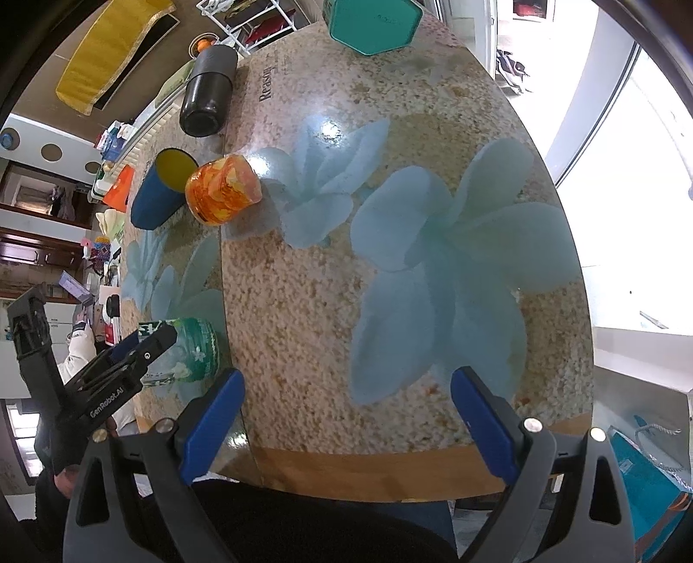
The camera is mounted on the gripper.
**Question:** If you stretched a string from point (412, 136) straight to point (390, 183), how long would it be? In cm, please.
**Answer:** Somewhere around 5.2 centimeters.

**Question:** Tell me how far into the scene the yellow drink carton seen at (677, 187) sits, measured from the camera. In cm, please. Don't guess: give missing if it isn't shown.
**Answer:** missing

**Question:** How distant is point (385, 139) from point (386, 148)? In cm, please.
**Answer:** About 1.0 centimeters.

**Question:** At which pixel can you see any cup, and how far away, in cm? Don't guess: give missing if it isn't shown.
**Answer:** (190, 351), 21.1 centimeters

